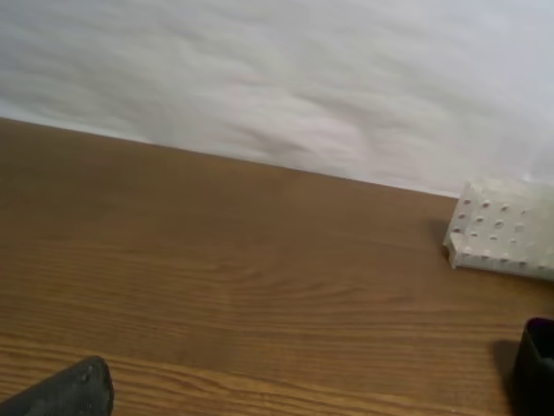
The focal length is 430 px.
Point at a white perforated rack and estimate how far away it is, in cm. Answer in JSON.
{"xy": [530, 231], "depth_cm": 46.0}
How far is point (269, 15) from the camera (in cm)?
54.1
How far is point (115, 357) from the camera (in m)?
0.304
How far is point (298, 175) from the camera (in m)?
0.626
